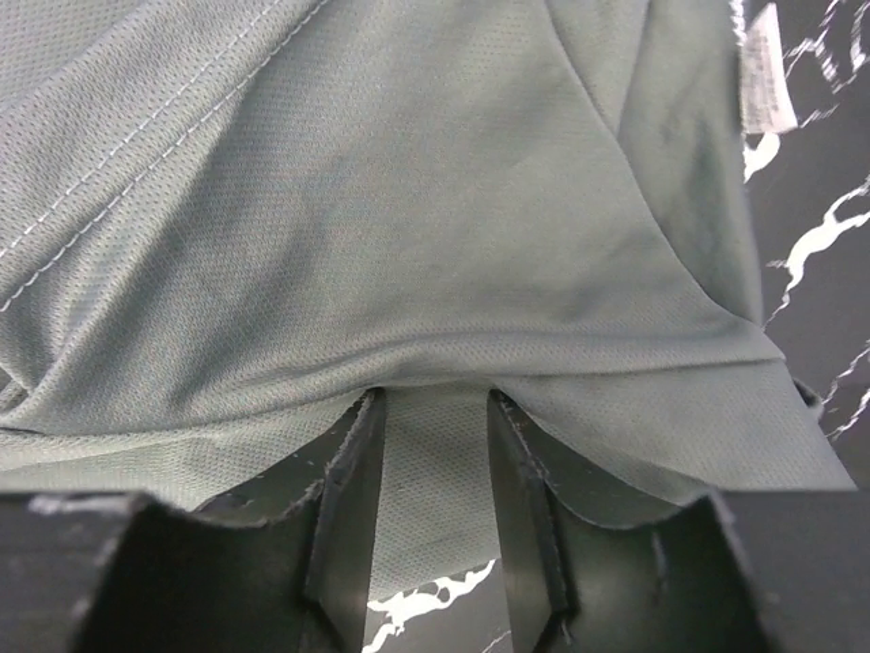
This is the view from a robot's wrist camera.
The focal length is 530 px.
- If I wanted my jaws lined up with the grey cloth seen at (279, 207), how far would I slide sideways?
(a) 38mm to the right (b) 38mm to the left
- (b) 38mm to the left
- tcp to the grey cloth along the approach axis, how far
(a) 28mm (b) 209mm (c) 107mm (d) 55mm
- (a) 28mm
